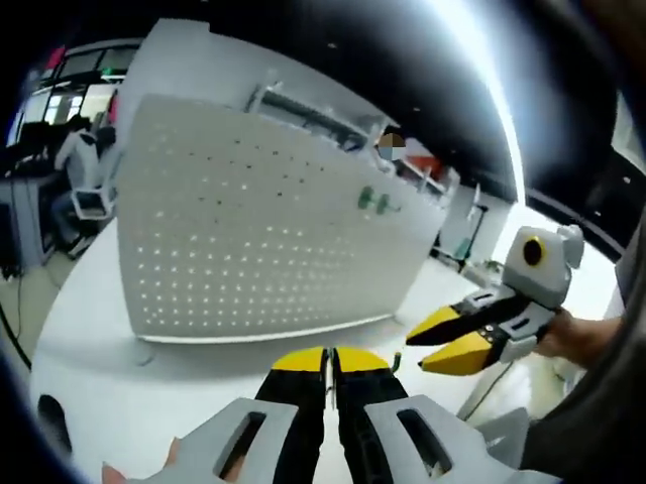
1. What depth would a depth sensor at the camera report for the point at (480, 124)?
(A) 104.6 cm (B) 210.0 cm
(B)
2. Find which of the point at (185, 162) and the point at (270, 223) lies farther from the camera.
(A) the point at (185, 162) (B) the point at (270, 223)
(B)
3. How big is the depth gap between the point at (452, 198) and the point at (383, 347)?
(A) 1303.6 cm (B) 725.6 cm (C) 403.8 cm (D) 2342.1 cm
(C)
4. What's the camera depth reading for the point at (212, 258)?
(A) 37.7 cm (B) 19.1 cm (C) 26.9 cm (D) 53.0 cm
(C)
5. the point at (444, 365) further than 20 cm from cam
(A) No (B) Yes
(A)
